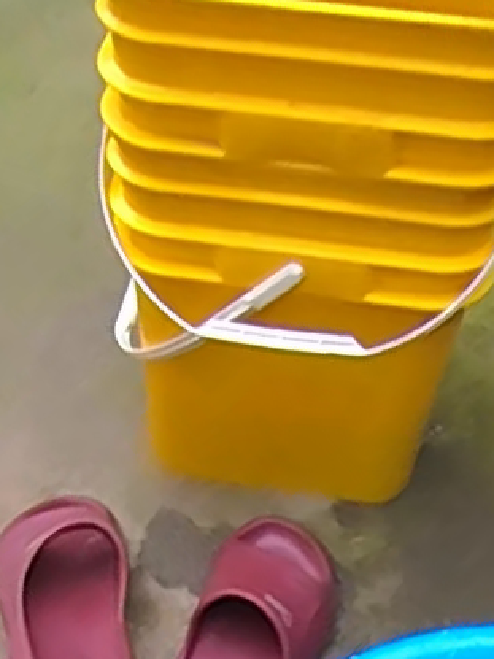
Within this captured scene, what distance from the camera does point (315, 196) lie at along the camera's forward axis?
64.5 cm

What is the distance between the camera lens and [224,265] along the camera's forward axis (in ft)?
2.286

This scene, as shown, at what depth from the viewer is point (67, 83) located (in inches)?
49.81

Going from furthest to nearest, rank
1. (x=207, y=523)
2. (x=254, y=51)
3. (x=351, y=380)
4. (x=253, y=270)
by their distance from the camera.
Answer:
1. (x=207, y=523)
2. (x=351, y=380)
3. (x=253, y=270)
4. (x=254, y=51)

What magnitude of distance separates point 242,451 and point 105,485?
133mm

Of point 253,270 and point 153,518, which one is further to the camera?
point 153,518

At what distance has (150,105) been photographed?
63.3cm

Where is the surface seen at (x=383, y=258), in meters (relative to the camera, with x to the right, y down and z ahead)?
(0.091, -0.047, 0.669)

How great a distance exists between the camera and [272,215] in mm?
666

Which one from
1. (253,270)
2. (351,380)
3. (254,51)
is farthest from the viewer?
(351,380)

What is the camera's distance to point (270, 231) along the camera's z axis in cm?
67.3

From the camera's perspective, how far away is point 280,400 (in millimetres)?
803

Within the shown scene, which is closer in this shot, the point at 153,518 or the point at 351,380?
the point at 351,380

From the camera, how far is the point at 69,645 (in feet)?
2.333

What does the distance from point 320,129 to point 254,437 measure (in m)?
0.315

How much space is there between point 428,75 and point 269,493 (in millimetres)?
415

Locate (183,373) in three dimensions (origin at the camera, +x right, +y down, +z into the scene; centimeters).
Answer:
(-5.1, 3.5, 79.8)

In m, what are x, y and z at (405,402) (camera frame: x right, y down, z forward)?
(0.125, 0.058, 0.795)

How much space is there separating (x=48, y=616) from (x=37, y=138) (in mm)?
689

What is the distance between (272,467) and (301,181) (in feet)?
1.002

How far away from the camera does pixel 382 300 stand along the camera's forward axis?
2.257 ft

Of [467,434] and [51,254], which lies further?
[51,254]

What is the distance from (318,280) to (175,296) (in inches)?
4.23
